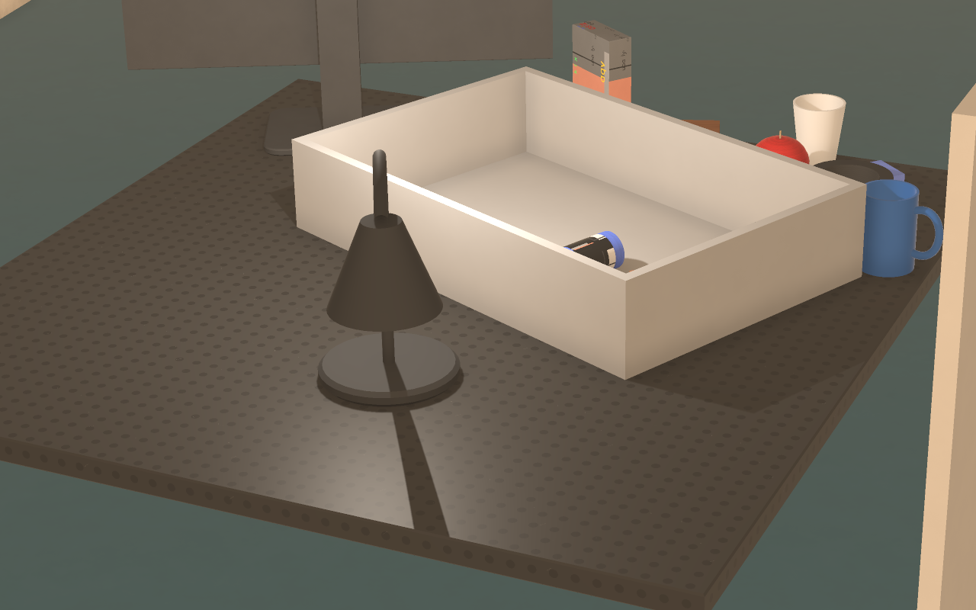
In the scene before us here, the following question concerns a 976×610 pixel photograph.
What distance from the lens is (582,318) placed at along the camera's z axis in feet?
8.338

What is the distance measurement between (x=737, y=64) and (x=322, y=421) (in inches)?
157.85

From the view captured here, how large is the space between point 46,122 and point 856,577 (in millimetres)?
2909

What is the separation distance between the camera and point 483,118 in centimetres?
307.0

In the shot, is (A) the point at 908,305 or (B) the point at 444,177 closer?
(A) the point at 908,305

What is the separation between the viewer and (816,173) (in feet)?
8.992

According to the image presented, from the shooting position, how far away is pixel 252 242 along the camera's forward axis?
2.883 meters

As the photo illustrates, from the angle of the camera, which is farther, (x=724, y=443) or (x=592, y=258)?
(x=592, y=258)

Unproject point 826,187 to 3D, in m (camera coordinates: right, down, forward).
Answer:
(0.406, -0.141, 2.734)

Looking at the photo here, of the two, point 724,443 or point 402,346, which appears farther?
point 402,346

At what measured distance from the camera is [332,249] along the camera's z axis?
285.9 cm

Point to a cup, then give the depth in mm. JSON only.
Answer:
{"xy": [819, 125], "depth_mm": 3044}

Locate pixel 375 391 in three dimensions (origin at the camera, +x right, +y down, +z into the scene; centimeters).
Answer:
(-12.1, 9.3, 246.3)

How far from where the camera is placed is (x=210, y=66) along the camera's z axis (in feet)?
10.444

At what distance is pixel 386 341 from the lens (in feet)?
8.232

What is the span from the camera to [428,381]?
8.143 feet

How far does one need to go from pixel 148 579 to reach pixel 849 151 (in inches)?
96.56

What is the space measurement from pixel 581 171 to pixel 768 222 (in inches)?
20.14
